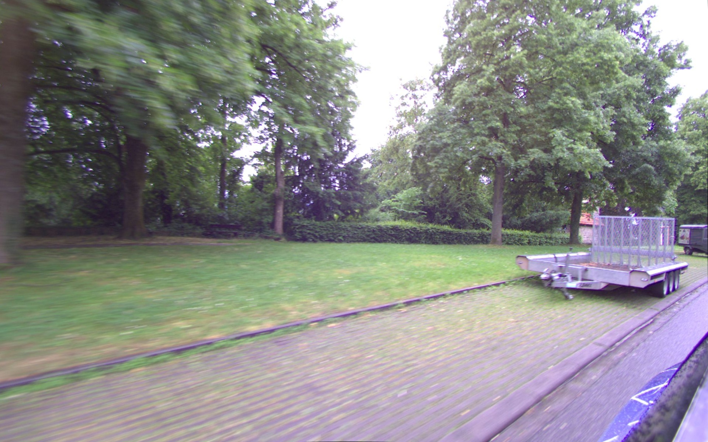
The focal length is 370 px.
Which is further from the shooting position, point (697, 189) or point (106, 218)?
point (697, 189)

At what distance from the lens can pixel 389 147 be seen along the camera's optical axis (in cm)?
3031

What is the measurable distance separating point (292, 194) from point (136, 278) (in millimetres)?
15173

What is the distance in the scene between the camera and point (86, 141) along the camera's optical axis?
16.3m

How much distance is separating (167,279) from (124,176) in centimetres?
1046

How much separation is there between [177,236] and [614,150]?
23.8 m

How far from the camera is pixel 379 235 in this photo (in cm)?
2174

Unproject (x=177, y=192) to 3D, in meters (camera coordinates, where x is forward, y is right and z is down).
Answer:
(19.41, -9.08, -1.24)

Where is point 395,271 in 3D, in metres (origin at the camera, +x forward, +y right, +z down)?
(7.93, 1.01, 1.14)

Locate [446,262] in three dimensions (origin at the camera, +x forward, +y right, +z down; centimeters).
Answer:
(962, 256, 115)

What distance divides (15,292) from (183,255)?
4281 millimetres

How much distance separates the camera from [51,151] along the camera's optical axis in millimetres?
15120

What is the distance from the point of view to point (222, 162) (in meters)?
22.9

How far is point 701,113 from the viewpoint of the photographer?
36.7 meters

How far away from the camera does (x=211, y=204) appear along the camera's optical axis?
20.2 m

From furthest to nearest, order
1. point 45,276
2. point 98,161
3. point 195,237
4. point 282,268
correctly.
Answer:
point 98,161 > point 195,237 > point 282,268 > point 45,276

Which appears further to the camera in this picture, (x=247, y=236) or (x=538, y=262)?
(x=247, y=236)

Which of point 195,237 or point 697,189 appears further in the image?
point 697,189

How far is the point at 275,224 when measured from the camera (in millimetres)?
19281

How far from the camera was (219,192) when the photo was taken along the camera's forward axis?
22848 millimetres

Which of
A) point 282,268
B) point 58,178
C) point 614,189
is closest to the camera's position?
point 282,268

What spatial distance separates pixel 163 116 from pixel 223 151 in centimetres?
1949

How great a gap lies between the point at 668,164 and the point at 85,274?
24308 millimetres
